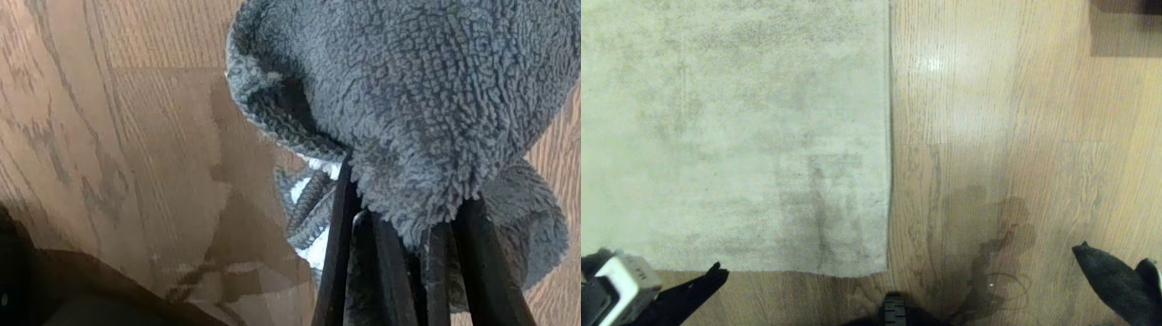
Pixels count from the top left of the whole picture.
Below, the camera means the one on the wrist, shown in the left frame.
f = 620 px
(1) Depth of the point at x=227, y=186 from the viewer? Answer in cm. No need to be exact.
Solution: The camera is 51 cm from the point at x=227, y=186.
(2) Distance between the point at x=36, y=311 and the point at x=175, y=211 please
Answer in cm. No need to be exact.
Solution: Somewhere around 16 cm.
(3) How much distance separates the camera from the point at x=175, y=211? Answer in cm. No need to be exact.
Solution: 53 cm.
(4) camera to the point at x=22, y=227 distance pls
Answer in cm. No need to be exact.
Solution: The depth is 55 cm.
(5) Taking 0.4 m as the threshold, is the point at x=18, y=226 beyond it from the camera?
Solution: Yes.
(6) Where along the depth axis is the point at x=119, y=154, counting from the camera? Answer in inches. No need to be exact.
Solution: 20 in from the camera.
